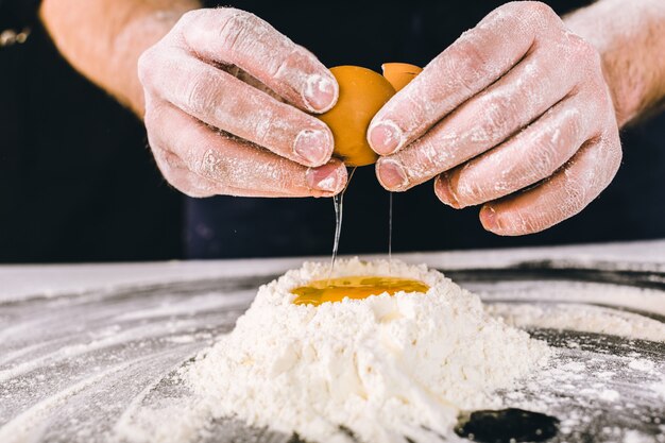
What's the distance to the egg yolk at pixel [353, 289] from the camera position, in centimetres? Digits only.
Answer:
42.1
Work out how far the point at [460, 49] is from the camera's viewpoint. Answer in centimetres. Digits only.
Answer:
38.2
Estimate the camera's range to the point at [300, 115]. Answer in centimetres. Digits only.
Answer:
38.2
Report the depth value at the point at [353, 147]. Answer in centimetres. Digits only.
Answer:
39.0
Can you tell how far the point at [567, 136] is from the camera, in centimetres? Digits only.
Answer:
39.7
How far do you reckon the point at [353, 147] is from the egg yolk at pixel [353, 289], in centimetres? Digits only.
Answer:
6.7
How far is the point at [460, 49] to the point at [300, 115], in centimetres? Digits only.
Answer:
6.8
